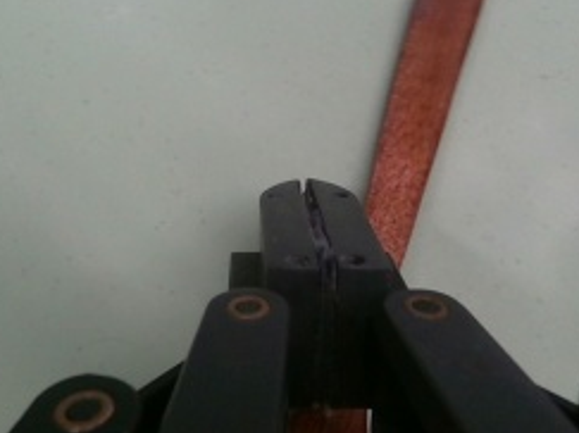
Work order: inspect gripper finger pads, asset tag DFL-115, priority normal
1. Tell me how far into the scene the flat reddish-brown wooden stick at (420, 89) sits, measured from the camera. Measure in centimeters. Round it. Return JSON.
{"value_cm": 12}
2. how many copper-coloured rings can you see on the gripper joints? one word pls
Three
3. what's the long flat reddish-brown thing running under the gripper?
It looks like a flat wooden stick.
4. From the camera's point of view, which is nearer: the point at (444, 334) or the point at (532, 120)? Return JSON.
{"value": "point at (444, 334)"}
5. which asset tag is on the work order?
The asset tag is DFL-115.
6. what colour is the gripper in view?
The gripper is black.
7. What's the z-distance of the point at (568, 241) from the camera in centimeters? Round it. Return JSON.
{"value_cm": 12}
